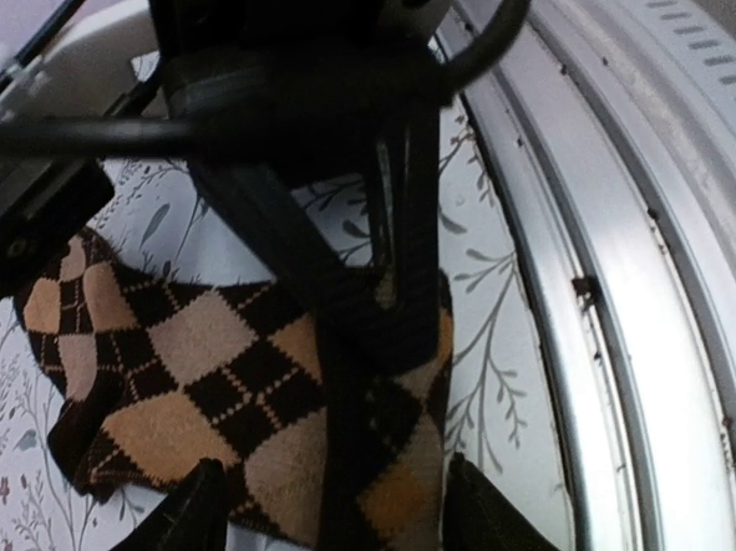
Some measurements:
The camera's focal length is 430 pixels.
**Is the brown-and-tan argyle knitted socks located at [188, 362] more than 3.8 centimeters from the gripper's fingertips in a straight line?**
Yes.

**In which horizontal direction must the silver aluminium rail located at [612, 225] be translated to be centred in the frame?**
Left.

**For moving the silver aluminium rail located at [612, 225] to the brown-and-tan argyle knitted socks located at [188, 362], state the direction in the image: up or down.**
Down.

